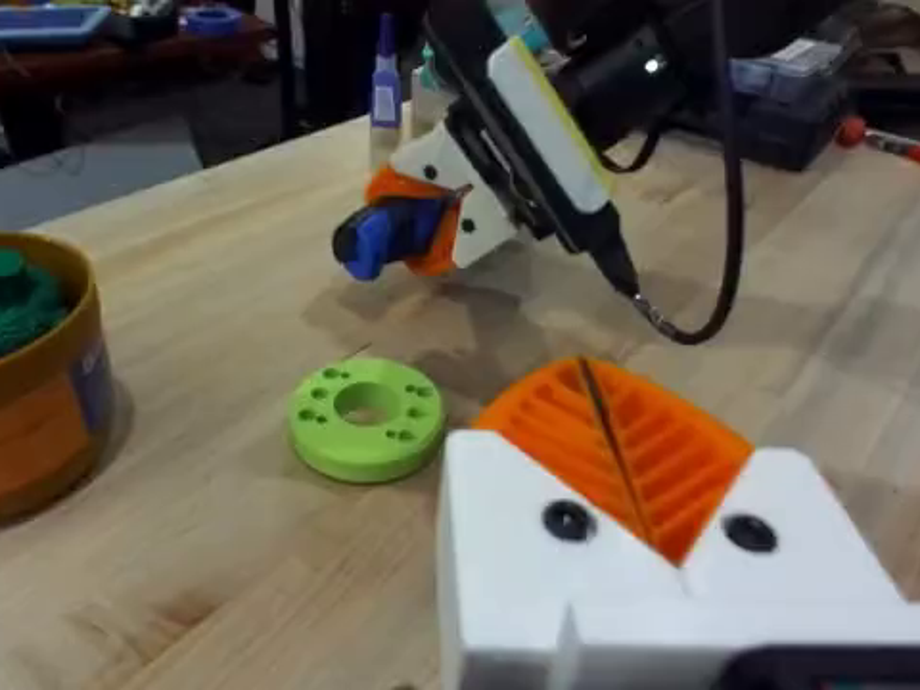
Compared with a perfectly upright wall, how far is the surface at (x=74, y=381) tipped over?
6 deg.
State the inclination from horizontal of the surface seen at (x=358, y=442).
5 deg.
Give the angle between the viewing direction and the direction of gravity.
53 deg.
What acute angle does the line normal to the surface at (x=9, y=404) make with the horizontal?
7 deg.
